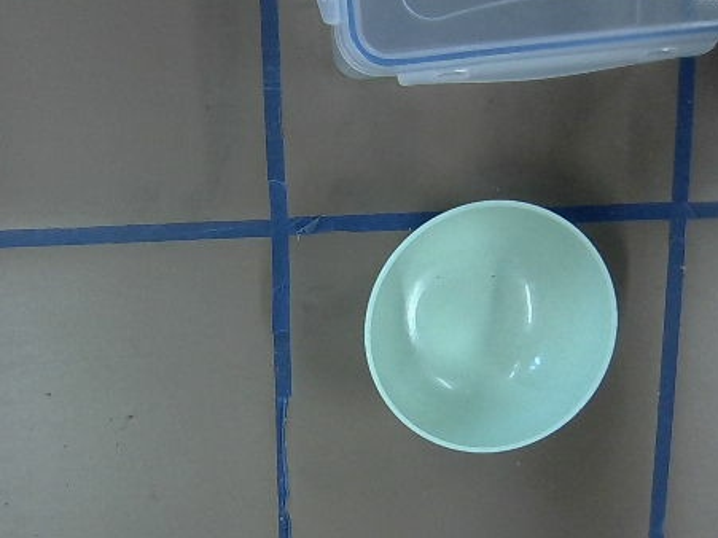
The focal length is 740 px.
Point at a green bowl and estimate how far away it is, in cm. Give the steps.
Position in the image: (492, 330)
Edge pixels: (491, 201), (491, 451)
Size in pixels = 451 − 201 = 250 px
Actual size ≈ 13.6 cm
Distance = focal length × actual size / size in pixels = 740 × 13.6 / 250 = 40.3 cm
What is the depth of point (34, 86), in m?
0.412
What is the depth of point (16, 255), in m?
0.430
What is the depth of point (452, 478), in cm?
47.0
